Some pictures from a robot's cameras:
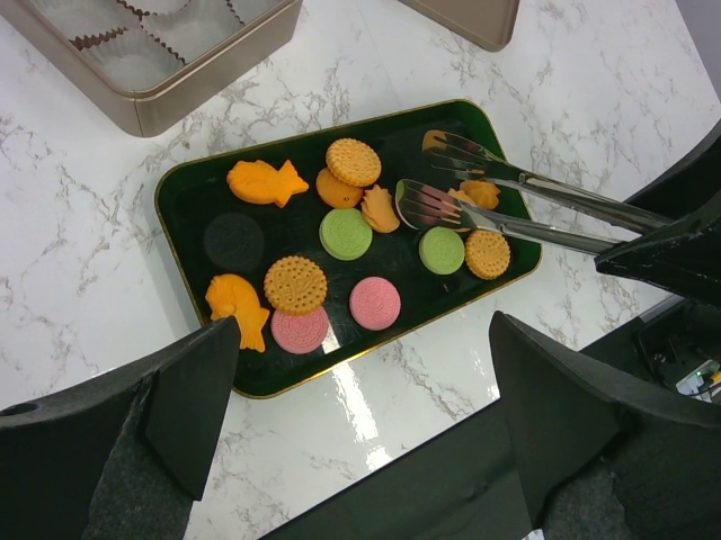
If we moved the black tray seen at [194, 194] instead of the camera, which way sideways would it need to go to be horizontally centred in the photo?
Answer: Right
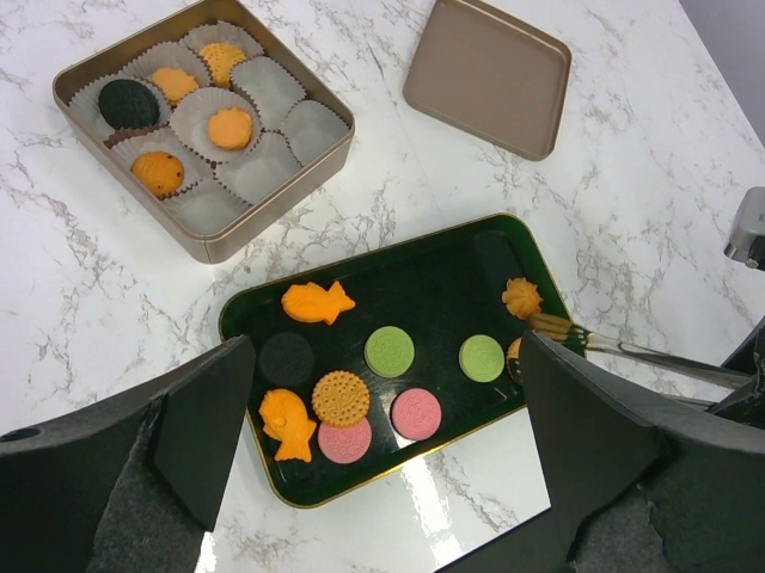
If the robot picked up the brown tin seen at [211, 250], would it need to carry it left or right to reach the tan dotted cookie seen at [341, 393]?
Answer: Right
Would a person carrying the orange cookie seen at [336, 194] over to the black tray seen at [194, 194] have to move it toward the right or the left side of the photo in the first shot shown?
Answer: Left
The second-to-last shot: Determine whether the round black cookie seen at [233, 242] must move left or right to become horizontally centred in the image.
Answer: Right
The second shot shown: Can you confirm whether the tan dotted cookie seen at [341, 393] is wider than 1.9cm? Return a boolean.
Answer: True
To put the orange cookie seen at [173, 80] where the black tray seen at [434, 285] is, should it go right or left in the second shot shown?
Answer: Right
